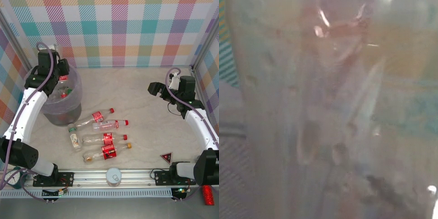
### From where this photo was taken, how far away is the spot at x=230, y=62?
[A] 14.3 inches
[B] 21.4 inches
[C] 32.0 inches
B

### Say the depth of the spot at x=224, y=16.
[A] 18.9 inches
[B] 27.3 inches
A

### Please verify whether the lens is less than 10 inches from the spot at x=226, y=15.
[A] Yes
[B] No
B

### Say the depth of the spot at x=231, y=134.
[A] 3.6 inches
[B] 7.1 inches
B

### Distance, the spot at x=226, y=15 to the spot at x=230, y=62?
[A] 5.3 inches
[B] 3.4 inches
B

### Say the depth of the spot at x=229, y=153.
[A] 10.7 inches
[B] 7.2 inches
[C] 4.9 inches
B

